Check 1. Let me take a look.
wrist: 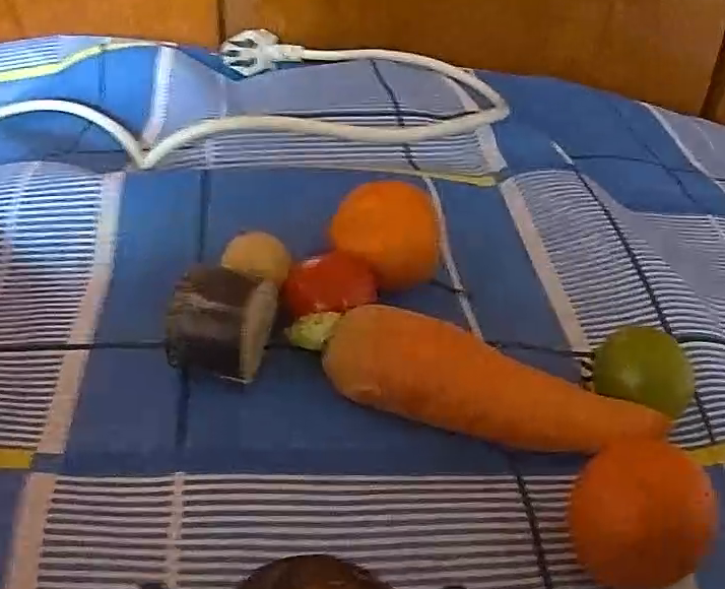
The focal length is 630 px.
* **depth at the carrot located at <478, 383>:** 167 mm.
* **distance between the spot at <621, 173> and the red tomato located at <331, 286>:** 214 mm.
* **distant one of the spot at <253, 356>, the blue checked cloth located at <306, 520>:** The spot at <253, 356>.
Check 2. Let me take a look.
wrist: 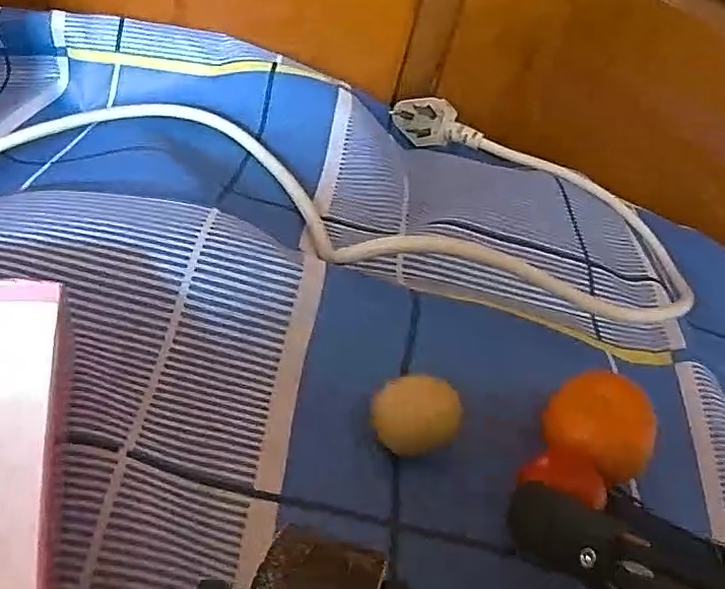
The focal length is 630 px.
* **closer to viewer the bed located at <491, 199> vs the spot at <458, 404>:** The spot at <458, 404>.
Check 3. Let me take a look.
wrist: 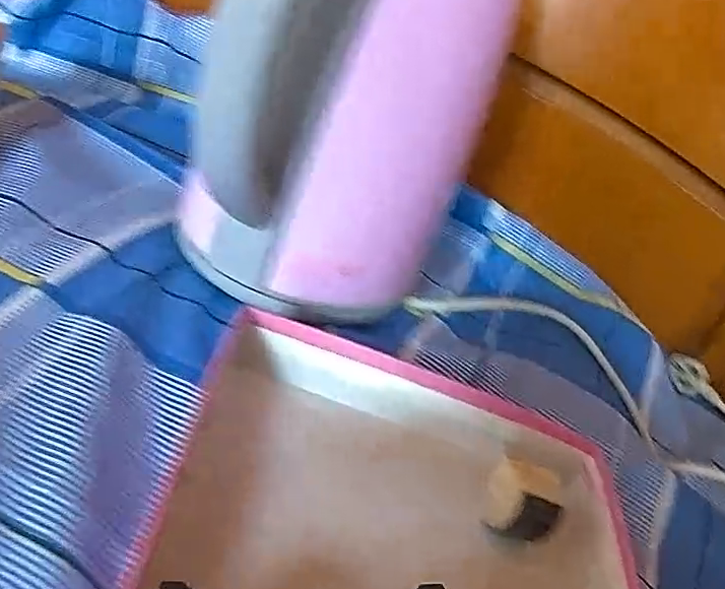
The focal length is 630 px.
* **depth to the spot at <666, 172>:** 456 mm.
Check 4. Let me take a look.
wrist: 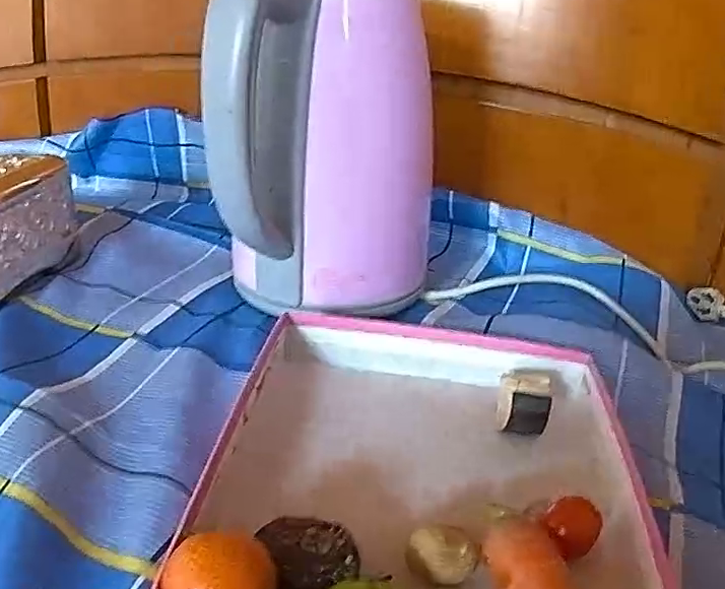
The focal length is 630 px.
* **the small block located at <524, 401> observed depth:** 313 mm.
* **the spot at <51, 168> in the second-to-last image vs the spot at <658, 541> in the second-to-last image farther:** The spot at <51, 168> in the second-to-last image.
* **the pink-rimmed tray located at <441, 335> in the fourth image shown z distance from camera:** 364 mm.
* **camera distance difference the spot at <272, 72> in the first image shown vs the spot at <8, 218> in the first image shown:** 145 mm.
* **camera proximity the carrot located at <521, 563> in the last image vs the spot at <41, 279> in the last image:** The carrot located at <521, 563> in the last image.
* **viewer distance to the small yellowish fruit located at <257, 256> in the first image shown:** 199 mm.
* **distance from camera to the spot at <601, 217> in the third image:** 484 mm.
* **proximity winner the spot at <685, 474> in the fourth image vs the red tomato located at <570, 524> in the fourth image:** The red tomato located at <570, 524> in the fourth image.
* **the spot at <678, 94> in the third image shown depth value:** 428 mm.
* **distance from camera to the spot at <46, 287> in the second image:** 152 mm.
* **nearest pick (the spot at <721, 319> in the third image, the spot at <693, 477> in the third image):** The spot at <693, 477> in the third image.
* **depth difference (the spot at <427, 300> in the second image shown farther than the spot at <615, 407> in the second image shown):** 33 mm.
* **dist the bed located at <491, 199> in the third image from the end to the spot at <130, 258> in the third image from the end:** 182 mm.
